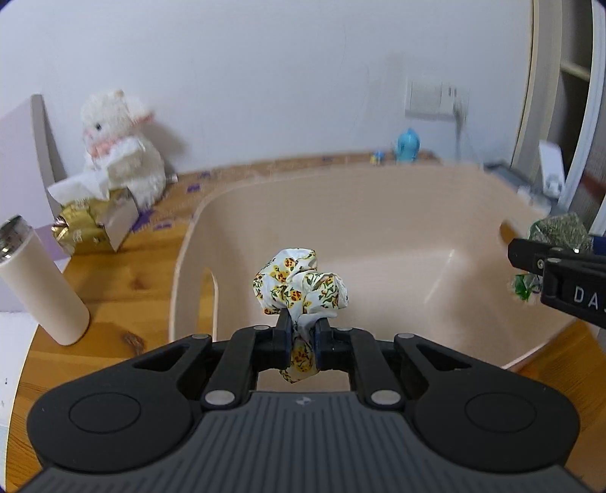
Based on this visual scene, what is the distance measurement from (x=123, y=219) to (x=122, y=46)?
0.338 meters

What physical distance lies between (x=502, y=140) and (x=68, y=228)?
3.255 feet

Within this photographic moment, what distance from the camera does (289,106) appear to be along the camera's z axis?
0.496 m

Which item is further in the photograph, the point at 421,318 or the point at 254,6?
the point at 254,6

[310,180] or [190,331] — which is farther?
[310,180]

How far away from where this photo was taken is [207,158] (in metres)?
0.538

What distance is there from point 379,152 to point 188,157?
0.387 meters

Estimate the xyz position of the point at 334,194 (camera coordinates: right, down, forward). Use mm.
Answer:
(29, -50, 260)

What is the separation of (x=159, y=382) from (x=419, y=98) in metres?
0.636

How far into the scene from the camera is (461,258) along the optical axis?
299mm

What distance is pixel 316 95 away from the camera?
1.601ft

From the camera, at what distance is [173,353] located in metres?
0.080

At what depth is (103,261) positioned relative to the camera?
0.348 m

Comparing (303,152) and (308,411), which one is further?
(303,152)

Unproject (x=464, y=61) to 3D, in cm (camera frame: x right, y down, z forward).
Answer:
(35.9, -41.3, 44.9)

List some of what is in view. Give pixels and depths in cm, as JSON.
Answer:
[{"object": "beige bin", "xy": [378, 212], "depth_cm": 28.0}]

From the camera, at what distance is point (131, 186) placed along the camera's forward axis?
0.403 meters

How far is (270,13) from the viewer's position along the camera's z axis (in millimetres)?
367
